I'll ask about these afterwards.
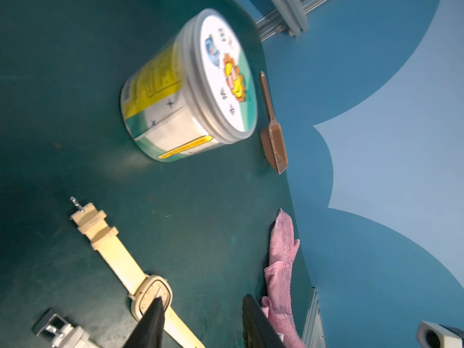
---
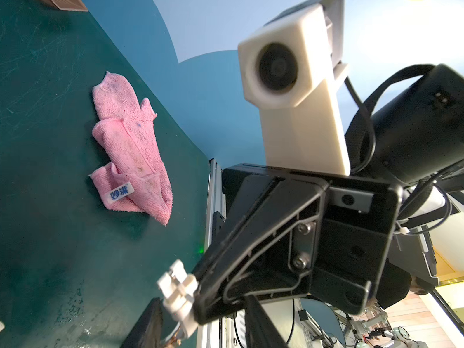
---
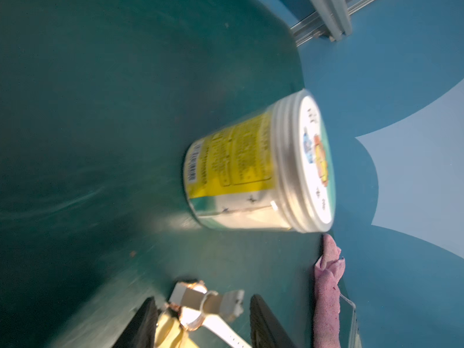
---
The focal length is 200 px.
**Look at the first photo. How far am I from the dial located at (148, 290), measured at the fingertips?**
About 0.086 meters

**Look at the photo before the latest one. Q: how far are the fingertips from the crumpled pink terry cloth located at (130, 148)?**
About 0.236 meters

